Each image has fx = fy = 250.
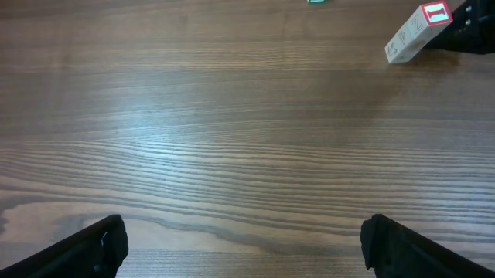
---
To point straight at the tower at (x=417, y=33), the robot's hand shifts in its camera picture up.
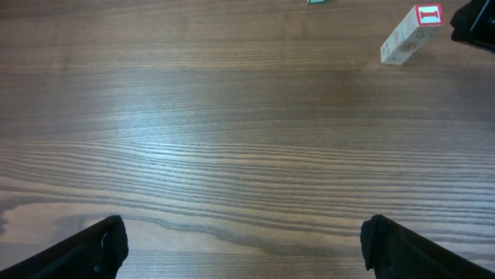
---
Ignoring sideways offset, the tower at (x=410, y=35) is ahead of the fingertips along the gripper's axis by 26.5 cm.
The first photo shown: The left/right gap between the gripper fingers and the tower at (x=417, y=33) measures 20.9 cm to the right.
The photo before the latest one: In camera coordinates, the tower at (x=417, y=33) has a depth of 30.6 cm.
